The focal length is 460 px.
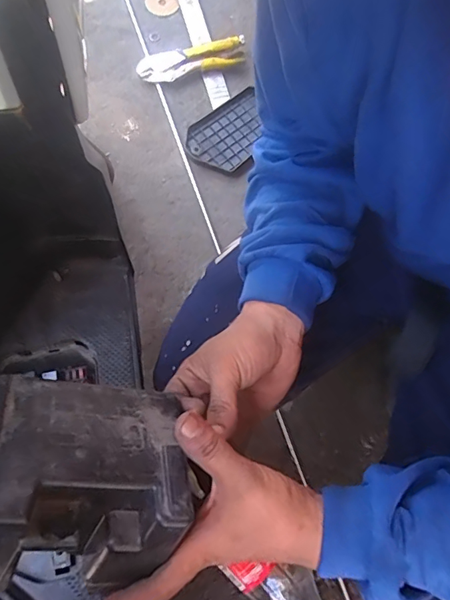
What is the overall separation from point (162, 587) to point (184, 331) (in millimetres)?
226

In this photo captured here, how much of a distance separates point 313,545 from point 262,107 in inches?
13.47

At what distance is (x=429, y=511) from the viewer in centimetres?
30.4

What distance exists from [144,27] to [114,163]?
12.48 inches

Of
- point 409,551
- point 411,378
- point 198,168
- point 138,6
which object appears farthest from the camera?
point 138,6

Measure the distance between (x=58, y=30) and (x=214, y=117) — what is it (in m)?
0.651

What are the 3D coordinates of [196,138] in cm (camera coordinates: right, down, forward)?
(-5.3, -30.0, 83.2)

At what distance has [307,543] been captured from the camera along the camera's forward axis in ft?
0.958

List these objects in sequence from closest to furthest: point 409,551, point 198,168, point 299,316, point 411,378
1. point 409,551
2. point 299,316
3. point 411,378
4. point 198,168

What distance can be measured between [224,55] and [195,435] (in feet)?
2.616

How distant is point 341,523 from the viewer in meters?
0.295

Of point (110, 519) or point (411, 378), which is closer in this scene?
point (110, 519)

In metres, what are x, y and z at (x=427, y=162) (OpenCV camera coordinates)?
(0.118, -0.081, 0.269)

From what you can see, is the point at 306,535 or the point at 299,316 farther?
the point at 299,316

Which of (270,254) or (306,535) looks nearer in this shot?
(306,535)

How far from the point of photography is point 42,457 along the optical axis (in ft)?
0.877

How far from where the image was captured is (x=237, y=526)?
0.955 feet

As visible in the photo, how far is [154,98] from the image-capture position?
85.9cm

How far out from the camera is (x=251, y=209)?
43.5 cm

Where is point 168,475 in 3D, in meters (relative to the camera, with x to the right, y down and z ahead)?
(-0.035, 0.109, 0.292)

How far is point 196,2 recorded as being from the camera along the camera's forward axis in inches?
35.46

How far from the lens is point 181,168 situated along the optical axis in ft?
2.735

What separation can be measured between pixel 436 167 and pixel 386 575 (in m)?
0.236
